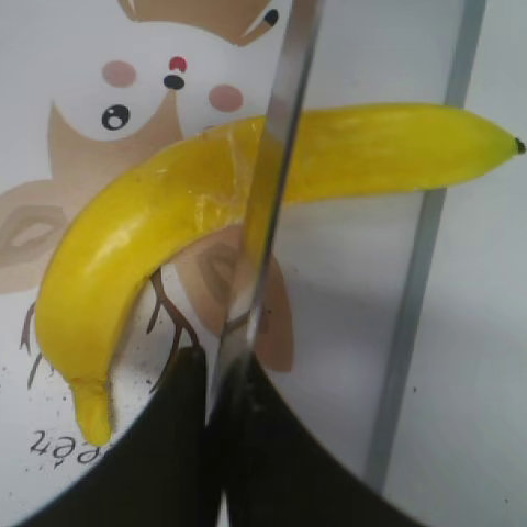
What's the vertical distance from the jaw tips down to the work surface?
9.5cm
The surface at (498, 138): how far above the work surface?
3.0cm
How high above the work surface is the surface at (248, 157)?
3.1cm
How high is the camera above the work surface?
21.6cm
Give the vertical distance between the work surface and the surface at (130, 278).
3.0cm
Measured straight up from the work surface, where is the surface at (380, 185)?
2.8cm
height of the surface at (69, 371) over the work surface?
2.1cm
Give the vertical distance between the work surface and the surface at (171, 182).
3.4cm
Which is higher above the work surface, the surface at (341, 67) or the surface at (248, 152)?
the surface at (248, 152)
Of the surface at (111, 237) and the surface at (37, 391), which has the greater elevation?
the surface at (111, 237)
